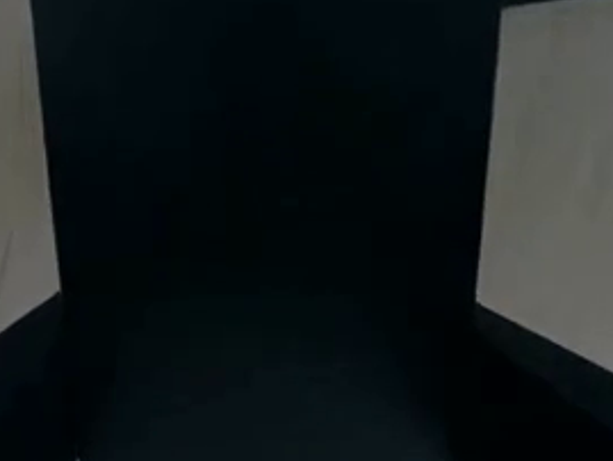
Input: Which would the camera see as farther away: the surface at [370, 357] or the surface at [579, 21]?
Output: The surface at [579, 21]
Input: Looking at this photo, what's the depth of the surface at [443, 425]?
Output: 9.7 centimeters
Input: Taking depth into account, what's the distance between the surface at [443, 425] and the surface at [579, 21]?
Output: 9.7 centimeters
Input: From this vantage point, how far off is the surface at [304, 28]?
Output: 7.7 centimeters
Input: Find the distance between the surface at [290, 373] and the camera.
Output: 9.2 centimeters
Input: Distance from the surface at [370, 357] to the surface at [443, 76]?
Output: 3.4 centimeters
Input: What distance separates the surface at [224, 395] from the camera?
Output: 9.2 centimeters
